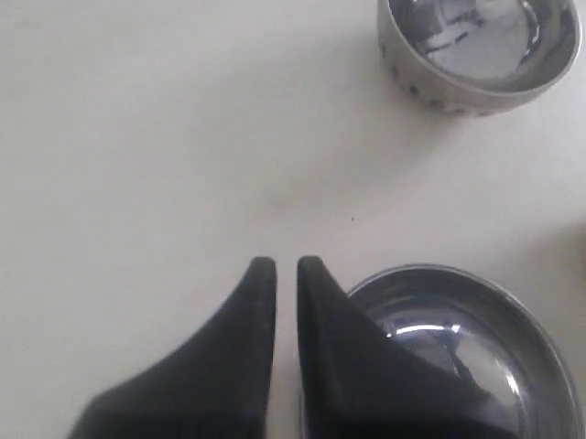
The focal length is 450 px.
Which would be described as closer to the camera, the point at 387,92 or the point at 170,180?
the point at 170,180

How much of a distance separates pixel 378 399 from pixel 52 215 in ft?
0.933

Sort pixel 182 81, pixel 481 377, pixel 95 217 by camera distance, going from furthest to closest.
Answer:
pixel 182 81, pixel 95 217, pixel 481 377

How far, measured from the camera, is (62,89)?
0.323 m

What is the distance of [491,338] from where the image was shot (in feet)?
0.886

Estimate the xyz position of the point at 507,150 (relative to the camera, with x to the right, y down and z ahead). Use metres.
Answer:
(0.165, -0.037, 0.346)

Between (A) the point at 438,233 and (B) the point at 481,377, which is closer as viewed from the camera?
(B) the point at 481,377

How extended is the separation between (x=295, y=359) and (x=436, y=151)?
0.182 metres

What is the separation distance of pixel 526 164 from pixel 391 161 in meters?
0.104

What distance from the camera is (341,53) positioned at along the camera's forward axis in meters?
0.363

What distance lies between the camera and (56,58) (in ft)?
1.084

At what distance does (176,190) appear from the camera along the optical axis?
30.6 centimetres

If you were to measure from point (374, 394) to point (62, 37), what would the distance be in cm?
36.1

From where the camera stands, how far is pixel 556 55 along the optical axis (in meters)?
0.314

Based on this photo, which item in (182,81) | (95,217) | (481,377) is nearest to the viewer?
(481,377)

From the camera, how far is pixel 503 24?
1.151ft

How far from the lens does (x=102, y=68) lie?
332 millimetres

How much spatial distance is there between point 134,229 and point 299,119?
0.463 ft

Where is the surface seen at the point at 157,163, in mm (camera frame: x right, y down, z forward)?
(-93, -25, 312)

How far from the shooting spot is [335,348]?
7.8 cm

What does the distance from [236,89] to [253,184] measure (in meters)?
0.078

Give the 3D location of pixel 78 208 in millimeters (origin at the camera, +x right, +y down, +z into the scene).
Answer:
(-138, 6, 294)

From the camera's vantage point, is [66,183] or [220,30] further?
[220,30]
